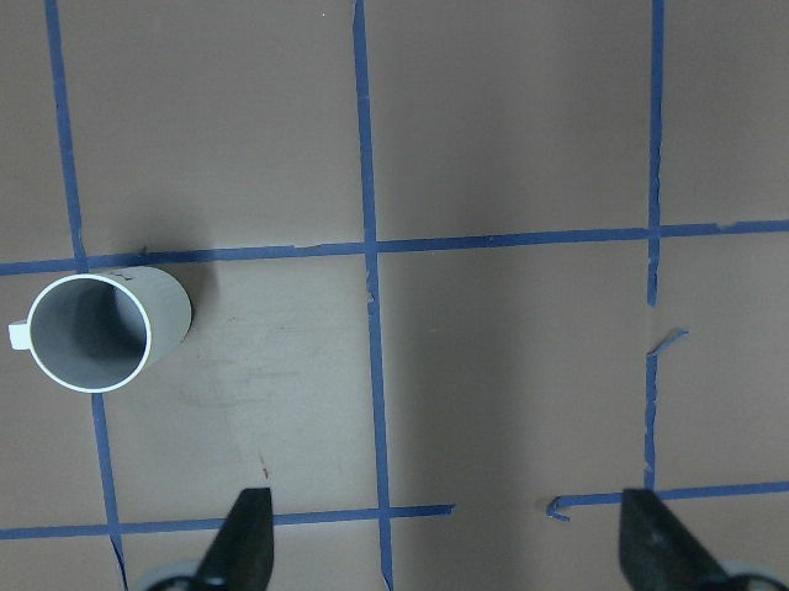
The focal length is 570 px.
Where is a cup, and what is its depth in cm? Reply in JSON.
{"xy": [94, 329], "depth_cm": 46.0}
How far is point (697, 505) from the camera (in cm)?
51.8
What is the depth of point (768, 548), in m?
0.526
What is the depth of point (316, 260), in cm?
47.7
